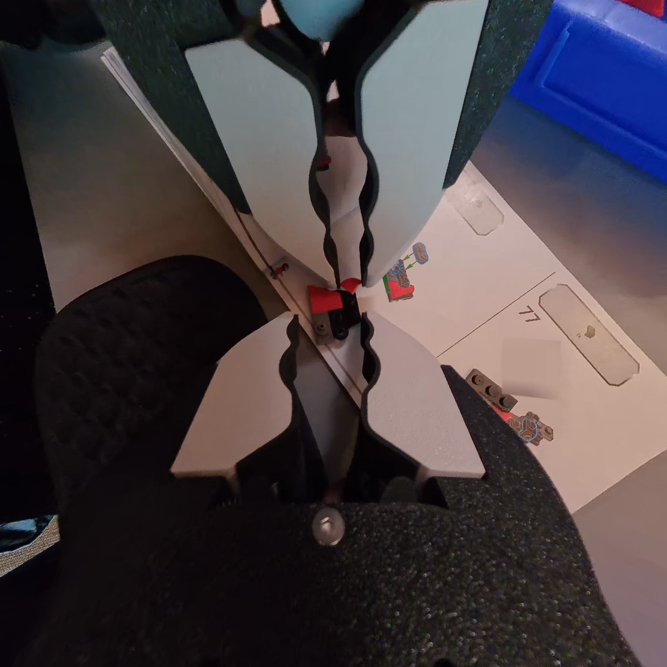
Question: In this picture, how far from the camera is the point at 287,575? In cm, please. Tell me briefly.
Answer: About 4.4 centimetres.

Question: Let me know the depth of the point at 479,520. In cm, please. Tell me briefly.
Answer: 5.4 centimetres, roughly.

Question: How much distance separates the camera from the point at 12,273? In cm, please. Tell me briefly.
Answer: It's roughly 16.5 centimetres from the lens.

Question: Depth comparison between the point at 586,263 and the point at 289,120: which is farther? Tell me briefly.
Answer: That's the point at 586,263.

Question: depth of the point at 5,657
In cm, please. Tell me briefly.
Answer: Somewhere near 18.0 centimetres.

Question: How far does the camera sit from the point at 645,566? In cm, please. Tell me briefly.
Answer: Somewhere near 12.5 centimetres.

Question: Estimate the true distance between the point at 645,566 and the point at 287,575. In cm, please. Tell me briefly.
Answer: Looks like 18.1 centimetres.

